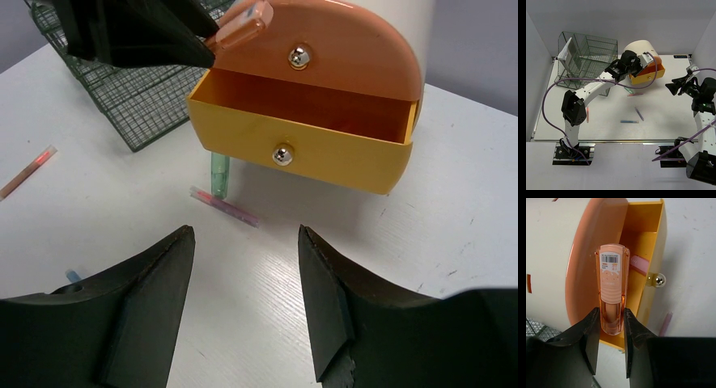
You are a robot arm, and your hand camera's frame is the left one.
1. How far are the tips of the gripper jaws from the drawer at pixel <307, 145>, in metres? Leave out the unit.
0.178
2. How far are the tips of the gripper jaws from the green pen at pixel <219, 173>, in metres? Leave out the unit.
0.332
